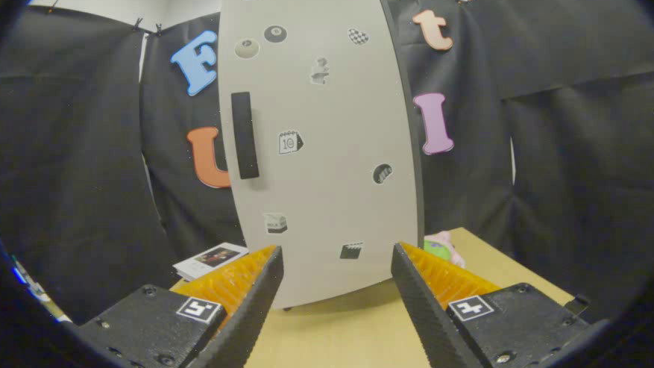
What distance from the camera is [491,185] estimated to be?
3.222 feet

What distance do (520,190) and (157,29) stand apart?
2.20m

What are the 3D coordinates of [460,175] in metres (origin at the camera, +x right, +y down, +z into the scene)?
(0.621, -0.029, 0.999)

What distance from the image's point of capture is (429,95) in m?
0.94

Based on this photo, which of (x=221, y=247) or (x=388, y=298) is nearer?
(x=388, y=298)

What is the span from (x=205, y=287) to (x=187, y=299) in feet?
0.07

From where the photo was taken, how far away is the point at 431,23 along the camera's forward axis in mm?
841

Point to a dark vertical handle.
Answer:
[244,135]

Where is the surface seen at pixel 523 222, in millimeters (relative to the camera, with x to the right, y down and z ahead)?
(985, 271, 890)

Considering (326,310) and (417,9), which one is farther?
(417,9)

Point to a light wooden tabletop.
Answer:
(332, 344)

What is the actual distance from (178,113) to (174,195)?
430 mm

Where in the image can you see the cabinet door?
(338,195)

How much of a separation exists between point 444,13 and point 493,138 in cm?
80.1

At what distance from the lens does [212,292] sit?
0.10 m

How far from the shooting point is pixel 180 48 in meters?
0.84

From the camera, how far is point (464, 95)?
0.92m

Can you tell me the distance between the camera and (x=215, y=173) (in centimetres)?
94.1

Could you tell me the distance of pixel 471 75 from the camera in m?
0.88

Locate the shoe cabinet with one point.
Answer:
(320, 135)

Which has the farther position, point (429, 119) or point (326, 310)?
point (429, 119)
